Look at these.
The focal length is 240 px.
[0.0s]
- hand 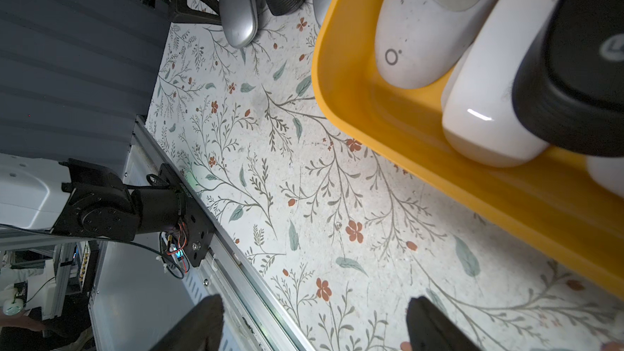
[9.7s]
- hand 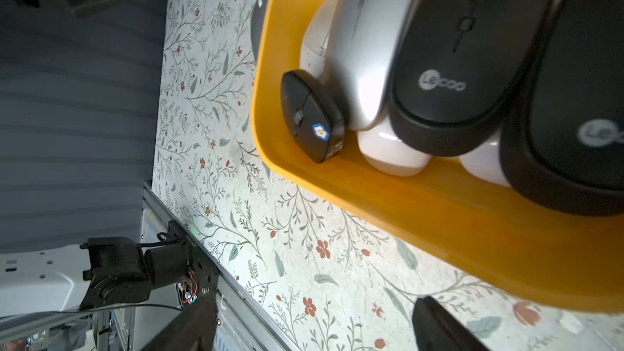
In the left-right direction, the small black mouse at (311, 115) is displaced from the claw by 0.006m to the left.
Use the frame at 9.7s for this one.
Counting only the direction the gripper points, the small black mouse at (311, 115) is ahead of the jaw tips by 0.089m.
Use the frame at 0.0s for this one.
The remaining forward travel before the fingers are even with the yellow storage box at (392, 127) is 0.125m.
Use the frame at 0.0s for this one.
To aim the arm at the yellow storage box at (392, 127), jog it 0.059m to the right and 0.033m up.
